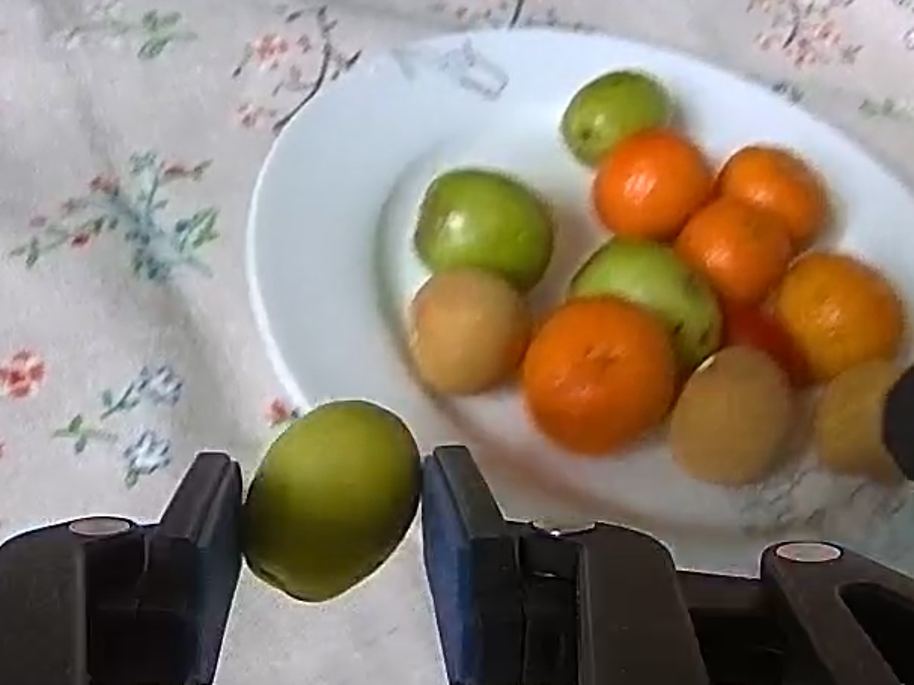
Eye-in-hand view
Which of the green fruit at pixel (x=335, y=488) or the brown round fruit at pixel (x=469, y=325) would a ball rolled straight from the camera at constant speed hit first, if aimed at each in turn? the green fruit
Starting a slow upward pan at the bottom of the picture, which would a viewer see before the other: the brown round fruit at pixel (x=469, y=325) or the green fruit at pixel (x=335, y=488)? the green fruit
